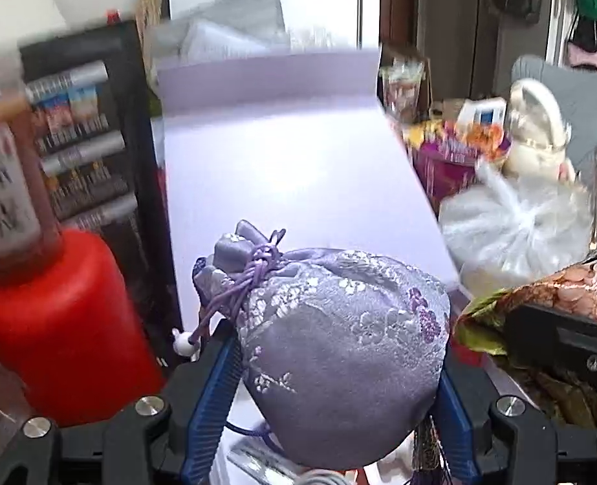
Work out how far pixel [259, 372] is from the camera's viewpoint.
Roughly 0.093 m.

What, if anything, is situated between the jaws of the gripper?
A drawstring pouch made of pale purple patterned fabric is between the jaws.

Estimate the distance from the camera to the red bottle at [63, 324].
About 0.173 m.

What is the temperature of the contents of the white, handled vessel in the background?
The temperature of its contents cannot be determined from the photograph.

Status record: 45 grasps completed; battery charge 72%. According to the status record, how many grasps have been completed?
45 grasps

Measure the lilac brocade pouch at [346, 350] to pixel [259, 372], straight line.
About 0.022 m apart.

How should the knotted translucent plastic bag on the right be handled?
It should be lifted gently by its gathered top so that the thin plastic does not tear.

